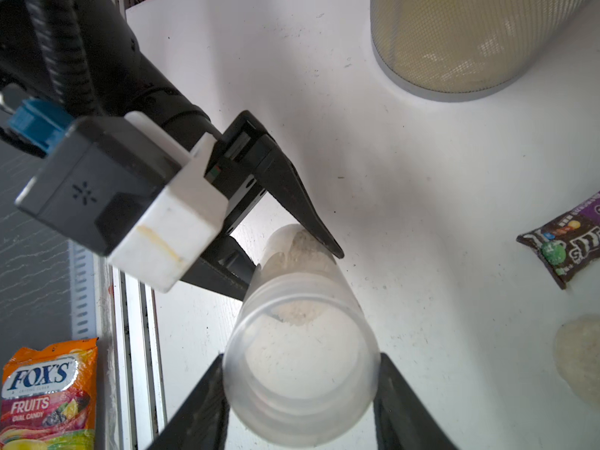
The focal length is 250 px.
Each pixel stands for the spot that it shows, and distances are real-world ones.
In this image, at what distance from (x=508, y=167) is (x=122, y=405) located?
21.66 inches

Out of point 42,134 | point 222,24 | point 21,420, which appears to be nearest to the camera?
point 42,134

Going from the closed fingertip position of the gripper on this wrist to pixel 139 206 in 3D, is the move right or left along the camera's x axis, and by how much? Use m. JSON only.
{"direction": "left", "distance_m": 0.048}

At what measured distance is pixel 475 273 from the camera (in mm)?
280

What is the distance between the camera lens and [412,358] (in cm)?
27.6

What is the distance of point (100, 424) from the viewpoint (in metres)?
0.327

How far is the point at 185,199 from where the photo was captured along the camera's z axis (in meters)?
0.077

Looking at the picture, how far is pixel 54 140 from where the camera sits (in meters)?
0.075

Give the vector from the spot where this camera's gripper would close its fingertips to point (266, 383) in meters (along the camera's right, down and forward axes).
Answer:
(-0.014, 0.006, 0.000)

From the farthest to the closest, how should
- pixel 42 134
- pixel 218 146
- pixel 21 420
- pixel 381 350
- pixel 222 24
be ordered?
1. pixel 222 24
2. pixel 21 420
3. pixel 381 350
4. pixel 218 146
5. pixel 42 134

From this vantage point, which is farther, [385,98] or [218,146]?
[385,98]

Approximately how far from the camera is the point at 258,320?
94 mm

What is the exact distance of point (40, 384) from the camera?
1.044ft

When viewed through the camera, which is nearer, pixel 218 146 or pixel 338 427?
pixel 338 427

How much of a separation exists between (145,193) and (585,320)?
1.224 feet

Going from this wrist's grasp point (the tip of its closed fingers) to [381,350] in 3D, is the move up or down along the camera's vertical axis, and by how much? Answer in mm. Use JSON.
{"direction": "down", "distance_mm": 82}

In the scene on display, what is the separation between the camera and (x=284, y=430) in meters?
0.094

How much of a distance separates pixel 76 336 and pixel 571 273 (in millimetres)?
602

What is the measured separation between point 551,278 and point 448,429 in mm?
183

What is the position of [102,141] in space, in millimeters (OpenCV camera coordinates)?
(-52, -20, 66)

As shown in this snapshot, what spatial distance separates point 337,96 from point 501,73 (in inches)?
7.47

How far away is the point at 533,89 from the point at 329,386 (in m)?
0.405

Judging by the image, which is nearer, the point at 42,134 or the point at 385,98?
the point at 42,134

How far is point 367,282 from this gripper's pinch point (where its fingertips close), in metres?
0.219

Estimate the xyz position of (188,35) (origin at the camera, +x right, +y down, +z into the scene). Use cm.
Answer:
(-19.1, -30.4, 43.1)

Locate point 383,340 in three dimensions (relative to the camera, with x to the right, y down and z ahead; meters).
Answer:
(0.094, 0.121, 0.285)

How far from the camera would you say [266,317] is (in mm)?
94
